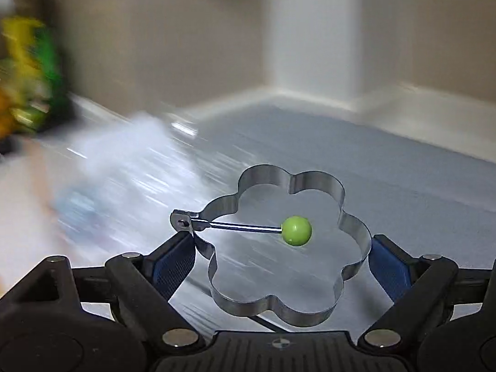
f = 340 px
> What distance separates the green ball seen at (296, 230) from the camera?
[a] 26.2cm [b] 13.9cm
b
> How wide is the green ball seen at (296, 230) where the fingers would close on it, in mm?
13mm
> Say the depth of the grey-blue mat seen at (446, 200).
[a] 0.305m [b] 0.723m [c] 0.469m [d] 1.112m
a
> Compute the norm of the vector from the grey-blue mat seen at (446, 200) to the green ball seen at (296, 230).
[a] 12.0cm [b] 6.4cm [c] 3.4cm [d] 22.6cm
d
